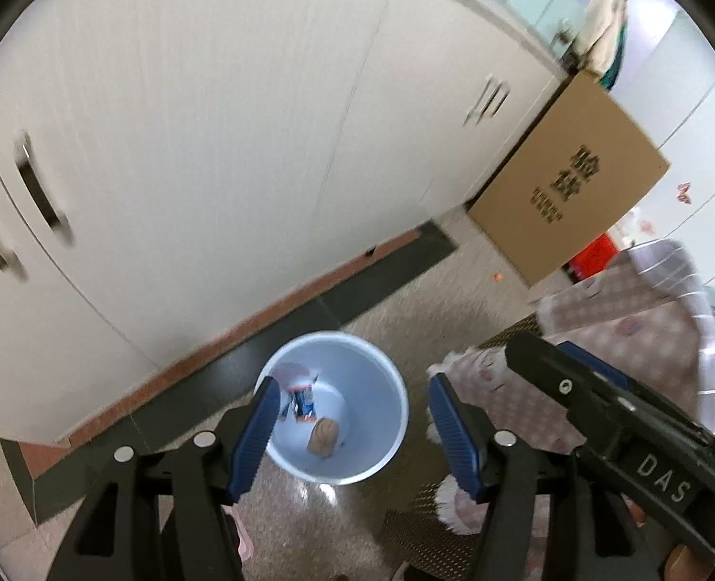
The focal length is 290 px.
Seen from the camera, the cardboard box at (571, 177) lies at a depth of 77.8 cm.
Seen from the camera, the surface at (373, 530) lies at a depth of 53.6 cm.
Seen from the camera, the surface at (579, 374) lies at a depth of 7.8 cm.
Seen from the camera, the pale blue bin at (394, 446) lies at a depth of 41.3 cm.
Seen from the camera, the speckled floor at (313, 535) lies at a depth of 49.6 cm.
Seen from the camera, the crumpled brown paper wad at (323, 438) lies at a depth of 59.3 cm.
